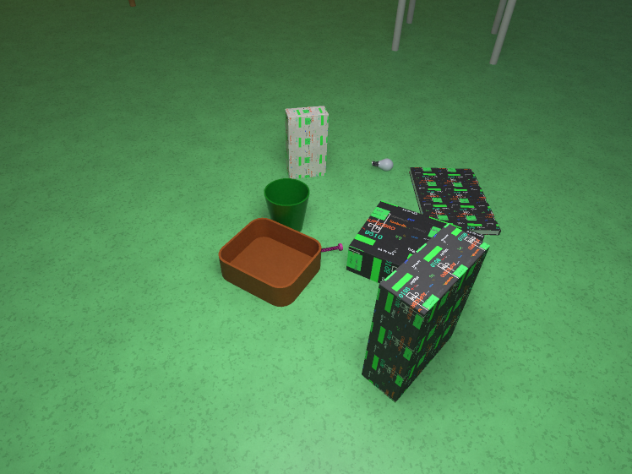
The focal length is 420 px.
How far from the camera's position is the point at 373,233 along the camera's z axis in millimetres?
796

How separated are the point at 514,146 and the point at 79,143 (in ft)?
3.86

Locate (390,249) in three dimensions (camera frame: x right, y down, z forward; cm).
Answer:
(13.5, 2.3, 76.5)

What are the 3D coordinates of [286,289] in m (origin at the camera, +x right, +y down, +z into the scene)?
(-0.050, 0.088, 0.717)

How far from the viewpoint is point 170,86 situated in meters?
1.39

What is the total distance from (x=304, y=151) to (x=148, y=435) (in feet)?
2.13

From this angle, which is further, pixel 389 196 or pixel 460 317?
pixel 389 196

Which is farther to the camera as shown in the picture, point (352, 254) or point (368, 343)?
point (352, 254)

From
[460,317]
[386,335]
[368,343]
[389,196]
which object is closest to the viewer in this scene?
[386,335]

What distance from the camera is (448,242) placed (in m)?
0.57

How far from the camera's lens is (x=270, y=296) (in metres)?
0.74

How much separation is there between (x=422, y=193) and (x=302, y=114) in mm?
326

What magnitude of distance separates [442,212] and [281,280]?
1.284ft

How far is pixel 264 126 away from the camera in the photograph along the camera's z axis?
1.21 m

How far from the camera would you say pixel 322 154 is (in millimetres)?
998

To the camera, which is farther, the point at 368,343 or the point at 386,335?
the point at 368,343

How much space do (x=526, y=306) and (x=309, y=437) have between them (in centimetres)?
45.2

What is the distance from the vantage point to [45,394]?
0.62 m

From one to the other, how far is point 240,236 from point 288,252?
0.328ft

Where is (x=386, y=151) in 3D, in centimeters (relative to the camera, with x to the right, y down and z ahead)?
(18.9, -22.8, 113.2)

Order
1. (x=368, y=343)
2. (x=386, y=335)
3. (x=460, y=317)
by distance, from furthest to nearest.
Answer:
(x=460, y=317), (x=368, y=343), (x=386, y=335)

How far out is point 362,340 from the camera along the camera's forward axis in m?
0.70

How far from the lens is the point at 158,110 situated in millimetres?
1267
